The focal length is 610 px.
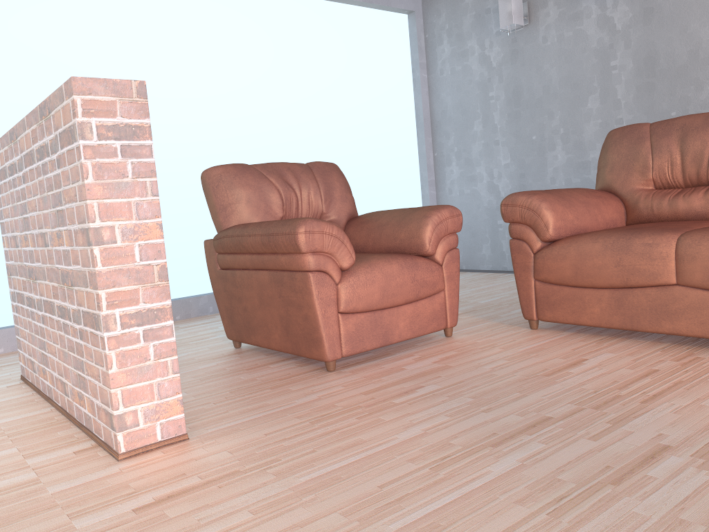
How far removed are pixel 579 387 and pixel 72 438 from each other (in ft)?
5.38

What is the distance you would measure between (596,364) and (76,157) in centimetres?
186

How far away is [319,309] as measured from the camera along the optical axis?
2.39m

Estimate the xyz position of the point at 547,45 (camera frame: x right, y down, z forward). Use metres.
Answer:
(1.43, -1.64, 4.57)

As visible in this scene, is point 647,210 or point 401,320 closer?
point 401,320

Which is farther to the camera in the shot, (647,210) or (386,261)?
(647,210)

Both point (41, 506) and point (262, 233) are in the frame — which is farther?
point (262, 233)

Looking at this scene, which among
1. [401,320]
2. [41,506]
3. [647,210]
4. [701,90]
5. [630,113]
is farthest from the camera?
[630,113]

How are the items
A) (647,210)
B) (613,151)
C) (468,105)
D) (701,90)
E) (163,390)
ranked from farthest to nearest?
(468,105), (701,90), (613,151), (647,210), (163,390)

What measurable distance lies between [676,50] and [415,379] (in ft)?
9.85

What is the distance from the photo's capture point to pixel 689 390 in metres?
1.89

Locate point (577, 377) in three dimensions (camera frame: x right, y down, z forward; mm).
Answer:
(766, 385, 2112)

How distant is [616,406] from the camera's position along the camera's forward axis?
181cm

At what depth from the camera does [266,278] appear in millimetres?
2618

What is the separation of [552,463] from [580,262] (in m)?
1.35

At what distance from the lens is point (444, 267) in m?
2.84

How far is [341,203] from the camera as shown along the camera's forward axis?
10.7 ft

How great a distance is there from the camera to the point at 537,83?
4673mm

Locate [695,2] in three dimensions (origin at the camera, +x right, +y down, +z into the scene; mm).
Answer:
(2085, -1611, 3754)

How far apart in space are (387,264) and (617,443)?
128 cm

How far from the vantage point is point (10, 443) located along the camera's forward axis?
1.95 meters

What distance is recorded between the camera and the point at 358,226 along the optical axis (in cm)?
317

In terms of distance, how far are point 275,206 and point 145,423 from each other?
4.79ft
